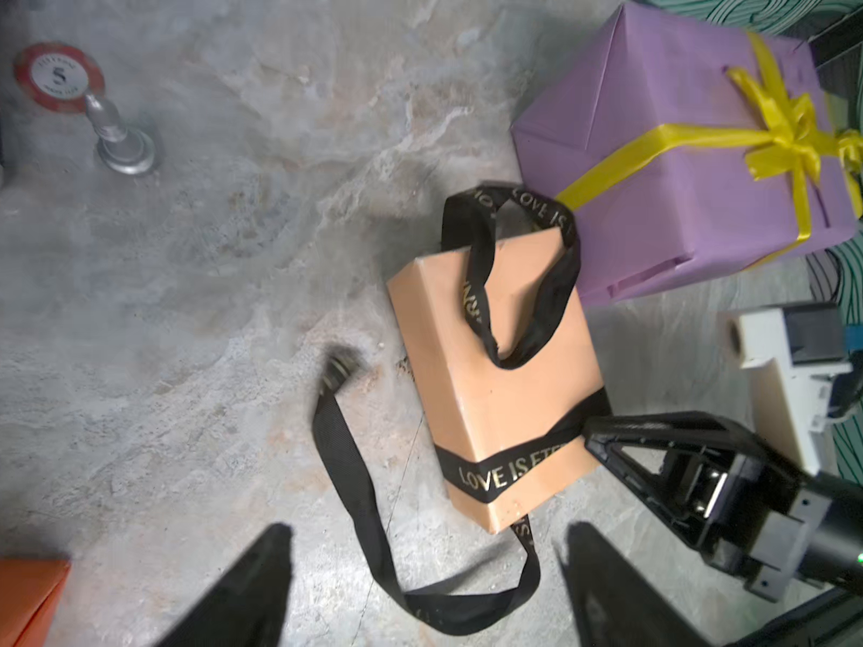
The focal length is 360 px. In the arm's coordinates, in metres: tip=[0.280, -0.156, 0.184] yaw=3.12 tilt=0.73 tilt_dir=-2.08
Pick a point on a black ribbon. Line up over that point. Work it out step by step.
Black ribbon: at (484, 477)
Spot straight below the gripper: (333, 447)
Offset right in the picture ≈ 0.081 m
Offset up in the picture ≈ -0.014 m
Picture right, in the arm's axes = (cos(yaw), sin(yaw)) = (cos(3.12), sin(3.12)) = (-1.000, 0.022)
Picture up, in the arm's axes = (-sin(yaw), cos(yaw)) = (-0.022, -1.000)
Move = offset right · picture right + offset up · picture up = 0.081 · (-1.000, 0.022) + (-0.014) · (-0.022, -1.000) = (-0.081, 0.016) m
New position = tip + move = (0.280, -0.156) + (-0.081, 0.016) = (0.199, -0.140) m
Distance to move = √((-0.081)² + 0.016²) = 0.083 m
Lined up already (within 0.02 m)? 0.083 ≥ 0.02, so no
